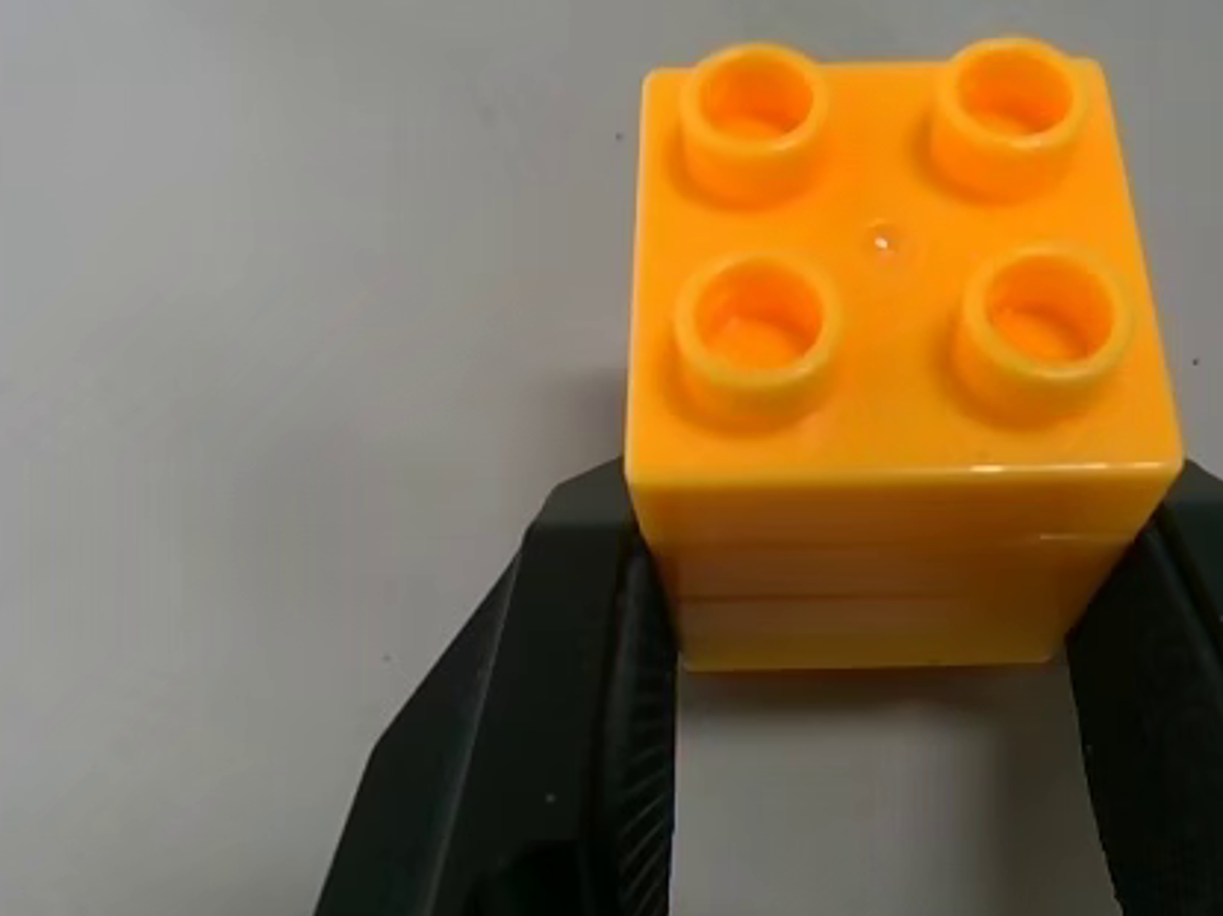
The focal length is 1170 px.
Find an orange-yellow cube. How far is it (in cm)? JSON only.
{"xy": [897, 384], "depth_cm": 7.4}
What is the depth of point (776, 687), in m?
0.094
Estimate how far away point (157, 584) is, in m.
0.108
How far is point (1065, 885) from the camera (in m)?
0.087
